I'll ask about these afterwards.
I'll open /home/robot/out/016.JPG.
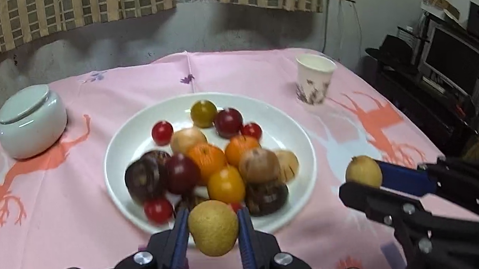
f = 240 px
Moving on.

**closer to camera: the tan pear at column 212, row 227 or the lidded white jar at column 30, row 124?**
the tan pear

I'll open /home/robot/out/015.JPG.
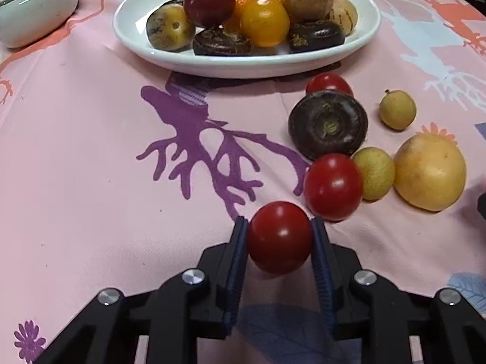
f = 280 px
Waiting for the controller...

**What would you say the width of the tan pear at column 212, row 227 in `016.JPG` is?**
approximately 2.3 cm

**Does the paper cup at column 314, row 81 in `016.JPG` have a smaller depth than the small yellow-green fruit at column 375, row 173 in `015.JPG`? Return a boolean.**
false

